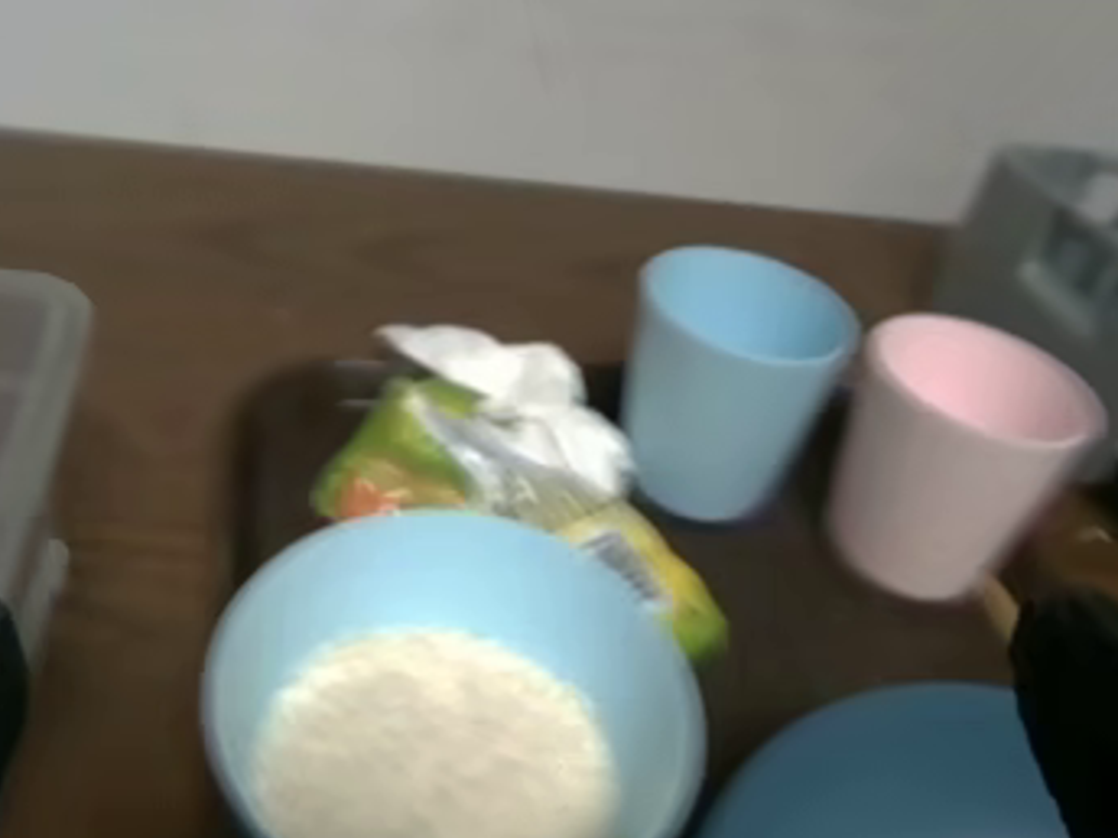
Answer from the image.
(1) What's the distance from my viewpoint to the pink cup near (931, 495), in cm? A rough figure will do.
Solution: Looking through the camera, the pink cup near (931, 495) is about 35 cm away.
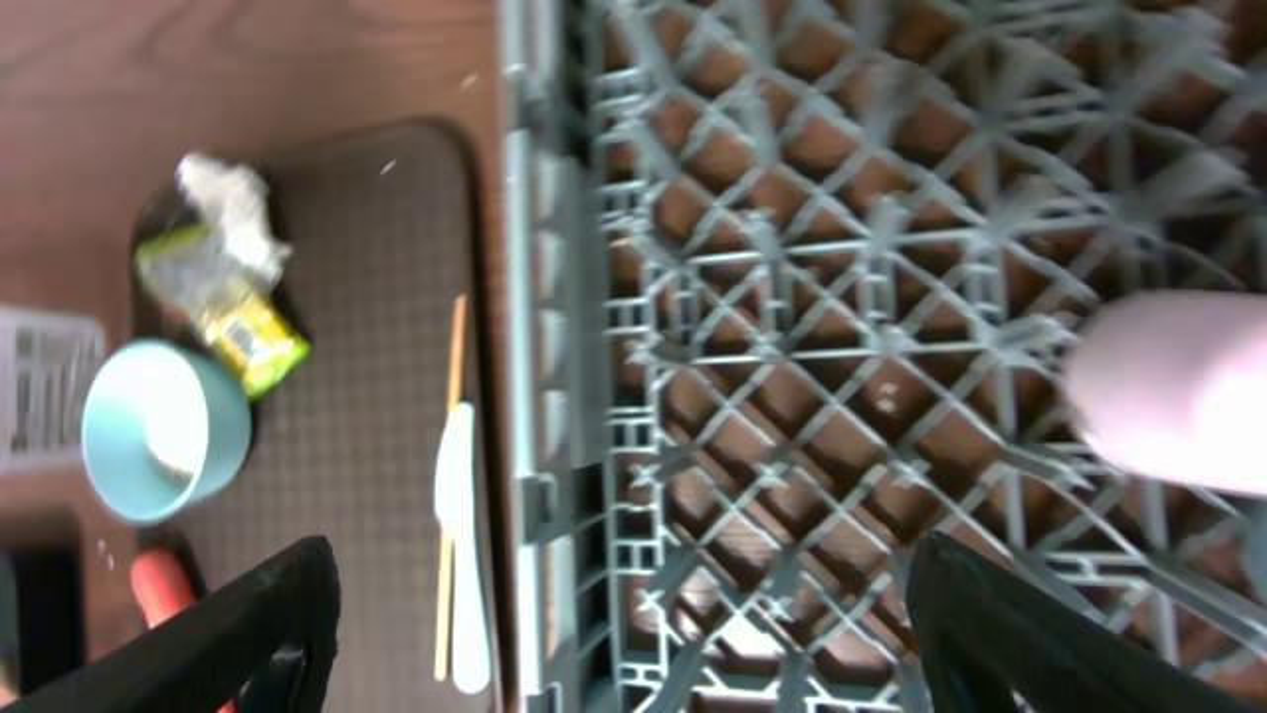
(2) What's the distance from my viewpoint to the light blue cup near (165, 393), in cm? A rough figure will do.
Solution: Looking through the camera, the light blue cup near (165, 393) is about 46 cm away.
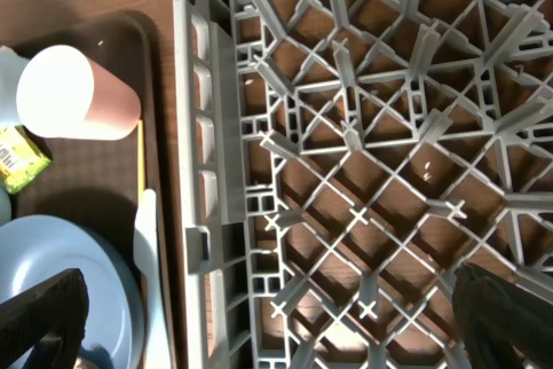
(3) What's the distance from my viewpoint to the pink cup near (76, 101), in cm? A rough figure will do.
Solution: Looking through the camera, the pink cup near (76, 101) is about 30 cm away.
